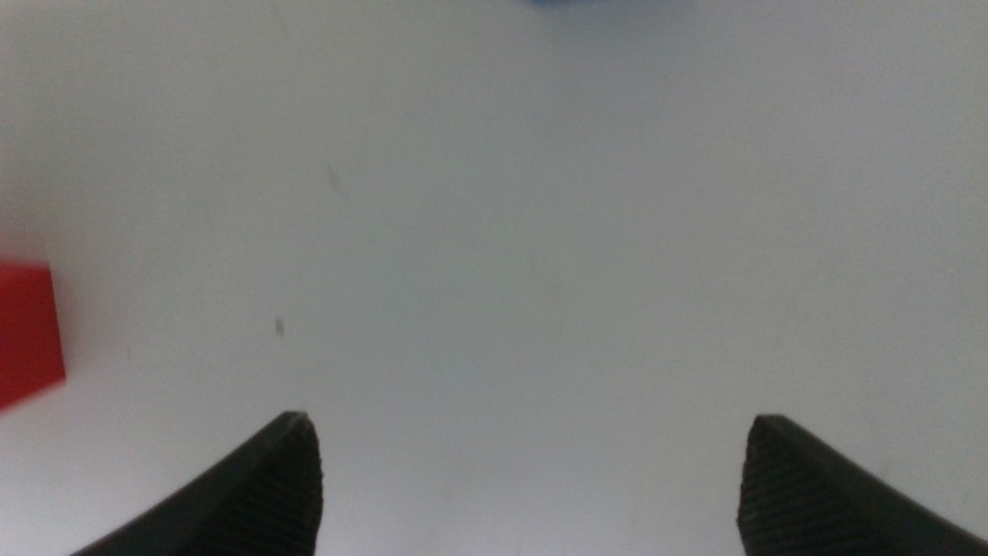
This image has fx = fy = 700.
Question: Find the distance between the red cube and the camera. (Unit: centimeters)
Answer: 28.4 centimetres

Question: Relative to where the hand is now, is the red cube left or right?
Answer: Left

